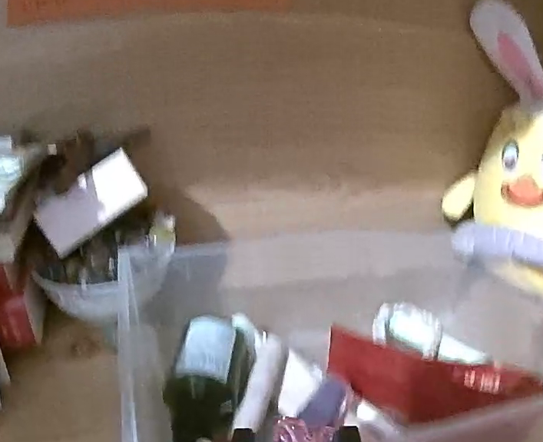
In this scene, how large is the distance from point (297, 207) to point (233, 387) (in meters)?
0.22

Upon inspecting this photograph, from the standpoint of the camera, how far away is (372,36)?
0.38 meters

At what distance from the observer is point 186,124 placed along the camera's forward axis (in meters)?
0.37

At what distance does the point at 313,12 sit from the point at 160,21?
118 millimetres

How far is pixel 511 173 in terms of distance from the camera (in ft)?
1.24

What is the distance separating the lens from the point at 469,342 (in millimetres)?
337

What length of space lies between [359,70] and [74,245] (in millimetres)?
265

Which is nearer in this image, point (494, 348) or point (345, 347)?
point (345, 347)

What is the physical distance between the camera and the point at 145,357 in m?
0.24

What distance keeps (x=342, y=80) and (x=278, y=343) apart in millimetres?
231

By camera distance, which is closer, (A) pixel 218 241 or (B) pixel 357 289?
(B) pixel 357 289

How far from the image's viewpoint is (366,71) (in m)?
0.39

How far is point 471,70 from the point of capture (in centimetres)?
41.6

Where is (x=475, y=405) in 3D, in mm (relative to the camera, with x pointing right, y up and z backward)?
(110, -96, -223)

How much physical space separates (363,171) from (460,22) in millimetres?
174

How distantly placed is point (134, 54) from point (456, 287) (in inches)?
12.14

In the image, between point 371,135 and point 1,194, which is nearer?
point 1,194

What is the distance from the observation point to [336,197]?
0.44 meters

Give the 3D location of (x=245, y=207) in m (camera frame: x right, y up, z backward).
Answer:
(-0.023, 0.012, -0.415)

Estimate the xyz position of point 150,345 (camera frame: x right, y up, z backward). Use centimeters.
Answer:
(-7.4, -7.3, -27.1)

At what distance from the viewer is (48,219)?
0.930 feet

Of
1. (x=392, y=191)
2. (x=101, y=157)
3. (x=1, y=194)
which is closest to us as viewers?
(x=1, y=194)

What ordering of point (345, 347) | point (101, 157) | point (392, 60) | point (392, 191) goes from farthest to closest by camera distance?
1. point (392, 191)
2. point (392, 60)
3. point (101, 157)
4. point (345, 347)
